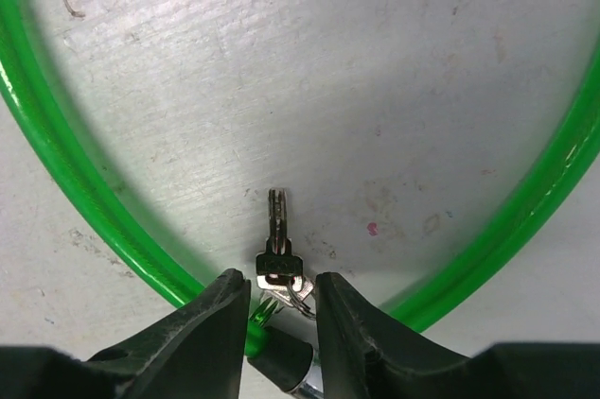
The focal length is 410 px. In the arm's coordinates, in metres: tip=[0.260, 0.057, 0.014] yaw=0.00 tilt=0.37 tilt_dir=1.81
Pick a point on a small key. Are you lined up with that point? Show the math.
Small key: pixel (278, 265)
Going straight down, the gripper lands at: (280, 274)
Offset right in the picture ≈ -0.001 m
Offset up in the picture ≈ 0.004 m
Picture right, in the arm's axes = (cos(yaw), sin(yaw)) = (cos(0.00), sin(0.00)) = (1.000, 0.000)
Picture up, in the arm's axes = (-sin(yaw), cos(yaw)) = (0.000, 1.000)
Move = offset right × picture right + offset up × picture up = -0.001 × (1.000, 0.000) + 0.004 × (0.000, 1.000) = (-0.001, 0.004) m
New position = tip + move = (0.260, 0.057) + (-0.001, 0.004) = (0.259, 0.061) m
Distance to move = √((-0.001)² + 0.004²) = 0.004 m
Lined up (within 0.02 m)? 0.004 < 0.02, so yes
